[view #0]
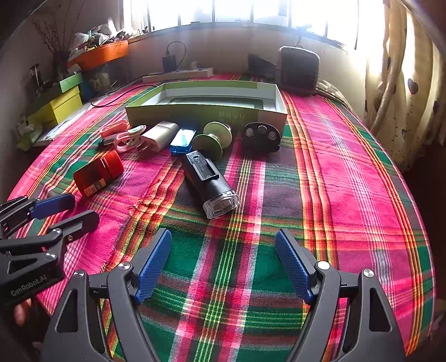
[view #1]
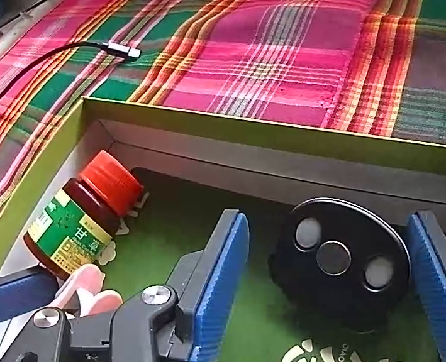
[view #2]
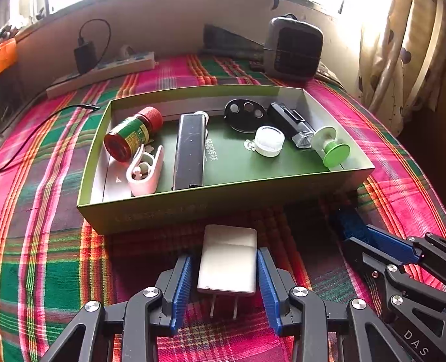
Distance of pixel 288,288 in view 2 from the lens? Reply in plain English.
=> Estimated at 78 millimeters.
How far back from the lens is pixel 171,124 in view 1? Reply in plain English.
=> It's roughly 170 millimeters from the lens.
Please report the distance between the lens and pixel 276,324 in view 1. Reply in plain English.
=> About 130 millimeters from the camera.
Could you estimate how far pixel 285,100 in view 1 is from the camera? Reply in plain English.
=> Approximately 192 millimeters.
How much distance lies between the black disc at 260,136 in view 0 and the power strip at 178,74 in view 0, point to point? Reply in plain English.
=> Best guess: 480 millimeters.
